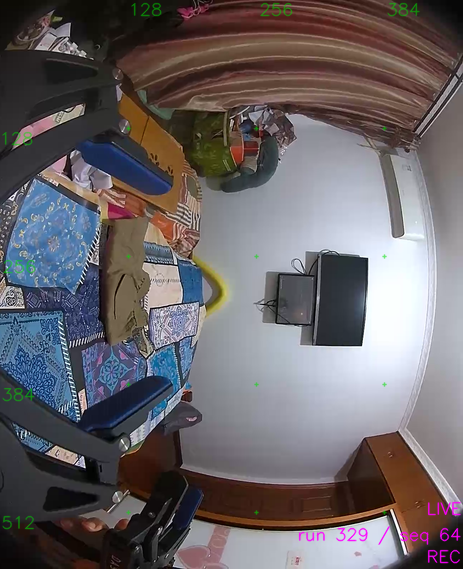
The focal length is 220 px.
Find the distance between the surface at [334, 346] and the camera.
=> Approximately 1.60 m
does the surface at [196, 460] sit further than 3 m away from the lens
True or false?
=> False
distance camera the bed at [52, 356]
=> Approximately 0.28 m
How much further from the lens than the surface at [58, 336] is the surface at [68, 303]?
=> Approximately 0.05 m
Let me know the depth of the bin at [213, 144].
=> Approximately 1.37 m
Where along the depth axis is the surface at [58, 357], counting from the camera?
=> Approximately 0.30 m
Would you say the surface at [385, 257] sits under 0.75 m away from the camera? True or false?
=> False
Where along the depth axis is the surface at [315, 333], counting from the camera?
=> Approximately 1.63 m
